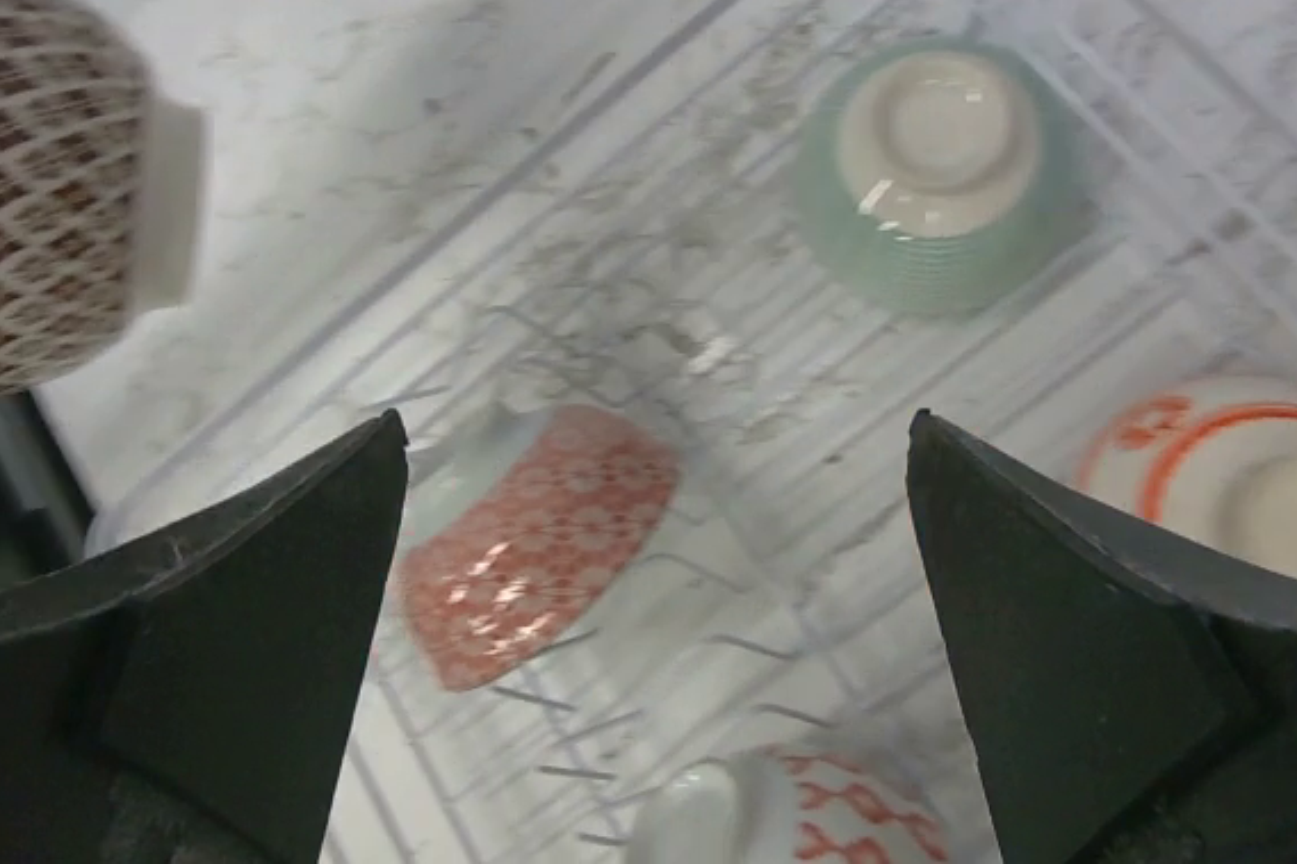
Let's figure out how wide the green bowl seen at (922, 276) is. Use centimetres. About 10.4 centimetres, judging by the image.
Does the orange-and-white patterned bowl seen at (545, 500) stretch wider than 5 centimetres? yes
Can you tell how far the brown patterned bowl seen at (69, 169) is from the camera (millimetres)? 192 millimetres or so.
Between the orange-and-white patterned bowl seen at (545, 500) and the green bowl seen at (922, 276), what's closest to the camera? The orange-and-white patterned bowl sits closer.
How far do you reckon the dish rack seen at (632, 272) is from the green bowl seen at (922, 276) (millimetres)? Roughly 138 millimetres in a straight line.
